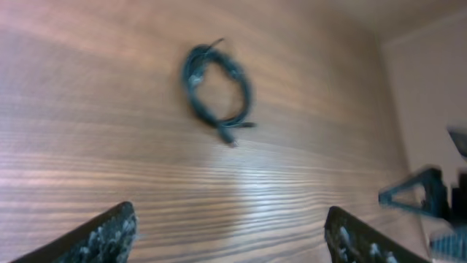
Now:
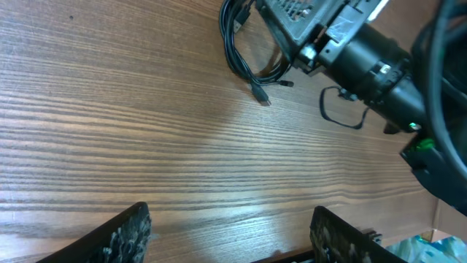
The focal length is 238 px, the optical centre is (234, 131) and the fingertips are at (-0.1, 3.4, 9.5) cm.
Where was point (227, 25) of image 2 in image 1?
[189, 80]
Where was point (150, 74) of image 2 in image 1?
[120, 126]
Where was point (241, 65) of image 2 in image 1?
[206, 111]
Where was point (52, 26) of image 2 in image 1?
[25, 89]
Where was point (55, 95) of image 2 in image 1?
[21, 151]
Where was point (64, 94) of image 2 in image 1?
[32, 150]
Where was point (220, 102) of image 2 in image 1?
[189, 147]
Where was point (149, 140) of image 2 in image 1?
[122, 190]
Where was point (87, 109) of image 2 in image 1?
[56, 163]
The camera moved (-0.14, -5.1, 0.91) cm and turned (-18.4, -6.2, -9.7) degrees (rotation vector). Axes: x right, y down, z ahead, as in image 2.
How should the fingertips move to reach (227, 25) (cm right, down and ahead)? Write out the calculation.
Match in image 1: (189, 80)
Lens distortion: small
With the camera's turn undone = (189, 80) rotated by (18.4, 6.2, 9.7) degrees = (228, -13)
Shift in y = -13 − 25 = -38 px
Pixels from centre = -13 − 131 = -144 px
Depth = (focal length × move down − pixels from centre × move ahead) / shift = (238 × (-5.1) − (-144) × 0.91) / (-38) = (-1213.8 − (-131.04)) / (-38) = -1082.76 / (-38) = 28.5 cm
Right of the camera = (x − centre x) × depth / focal length = (227 − 234) × 28.5 / 238 = -0.8 cm
Down from the camera = (y − centre y) × depth / focal length = (25 − 131) × 28.5 / 238 = -12.7 cm
From the fingertips = (right, down, depth) − fingertips = (-0.8, -12.7, 28.5) − (-0.1, 3.4, 9.5) = (-0.7, -16.1, 19.0) cm
Would the fingertips close on that exact spot? no
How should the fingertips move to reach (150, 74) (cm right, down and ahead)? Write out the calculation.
Match in image 1: (120, 126)
Lens distortion: small
With the camera's turn undone = (120, 126) rotated by (18.4, 6.2, 9.7) degrees = (152, 30)
Shift in y = 30 − 74 = -44 px
Pixels from centre = 30 − 131 = -101 px
Depth = (focal length × move down − pixels from centre × move ahead) / shift = (238 × (-5.1) − (-101) × 0.91) / (-44) = (-1213.8 − (-91.91)) / (-44) = -1121.89 / (-44) = 25.5 cm
Right of the camera = (x − centre x) × depth / focal length = (150 − 234) × 25.5 / 238 = -9.0 cm
Down from the camera = (y − centre y) × depth / focal length = (74 − 131) × 25.5 / 238 = -6.1 cm
From the fingertips = (right, down, depth) − fingertips = (-9.0, -6.1, 25.5) − (-0.1, 3.4, 9.5) = (-8.9, -9.5, 16.0) cm
Would the fingertips close on that exact spot? no
